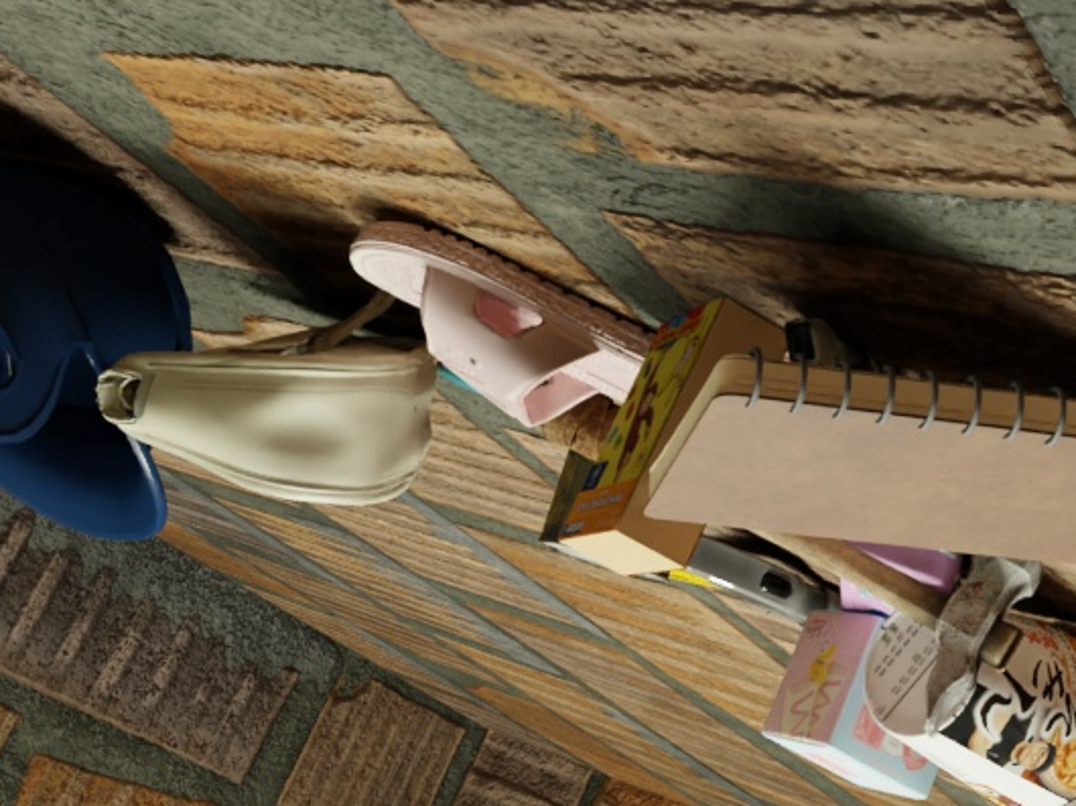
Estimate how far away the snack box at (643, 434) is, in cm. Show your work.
Edges: (743, 306), (610, 570)
True size ~ 14.6 cm
Size in the image = sqrt((743 - 610)**2 + (570 - 306)**2) = 296 px
Focal length ~ 1860 px
Distance from the camera = focal length * true size / size in the image = 1860 * 14.6 / 296 = 91.7 cm
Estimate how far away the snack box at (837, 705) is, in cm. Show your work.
Edges: (860, 612), (860, 788)
True size ~ 11.7 cm
Size in the image = 788 - 612 = 176 px
Distance from the camera = focal length * true size / size in the image = 1860 * 11.7 / 176 = 123.6 cm
